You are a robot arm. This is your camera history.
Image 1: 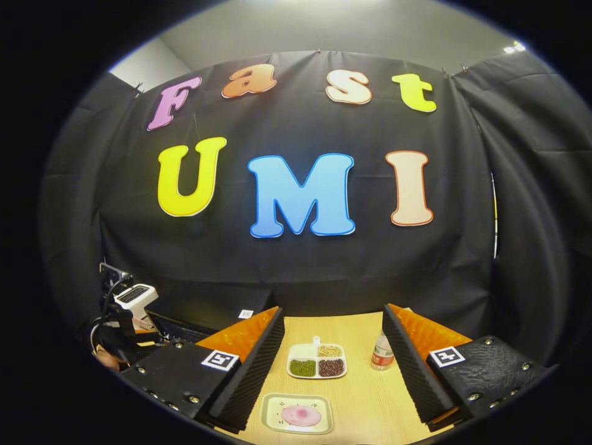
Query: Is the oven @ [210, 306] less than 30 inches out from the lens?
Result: yes
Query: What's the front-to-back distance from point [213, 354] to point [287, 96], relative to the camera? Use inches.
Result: Measured from the camera, point [287, 96] sits behind point [213, 354] by 20.4 inches.
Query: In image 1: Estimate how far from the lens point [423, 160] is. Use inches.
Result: Relative to the camera, point [423, 160] sits at a depth of 21.5 inches.
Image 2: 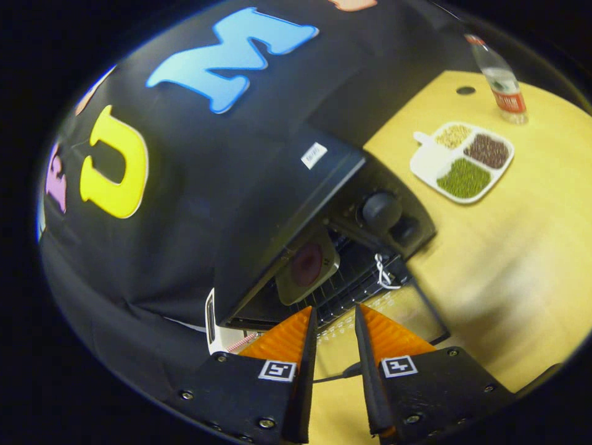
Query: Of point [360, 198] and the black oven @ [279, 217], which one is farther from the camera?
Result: Of the black oven @ [279, 217] and point [360, 198], the one farther from the camera is the black oven @ [279, 217].
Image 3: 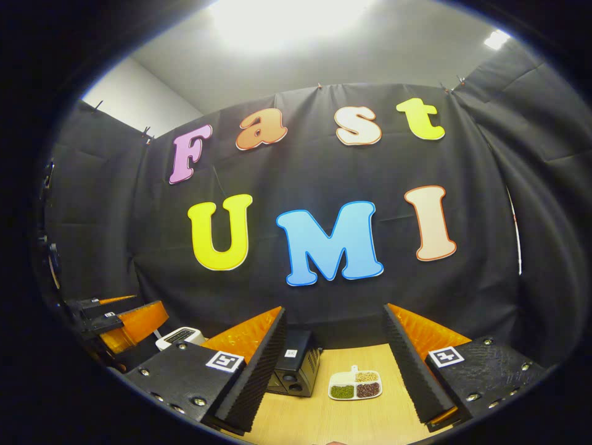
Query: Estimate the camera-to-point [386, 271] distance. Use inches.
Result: From the viewpoint of this photo, point [386, 271] is 22.8 inches away.
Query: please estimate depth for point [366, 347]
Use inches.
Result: The estimated depth of point [366, 347] from the camera is 23.4 inches.
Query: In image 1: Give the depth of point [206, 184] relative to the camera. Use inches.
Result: Point [206, 184] has a depth from the camera of 24.2 inches.
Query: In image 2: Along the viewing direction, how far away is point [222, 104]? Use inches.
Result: Point [222, 104] has a depth from the camera of 12.3 inches.
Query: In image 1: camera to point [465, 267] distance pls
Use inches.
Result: The z-distance from the camera to point [465, 267] is 20.7 inches.
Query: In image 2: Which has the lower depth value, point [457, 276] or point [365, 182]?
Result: Depth-wise, of point [457, 276] and point [365, 182], the nearer is point [365, 182].
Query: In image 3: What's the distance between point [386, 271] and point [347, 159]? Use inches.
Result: The distance from point [386, 271] to point [347, 159] is 18.1 inches.
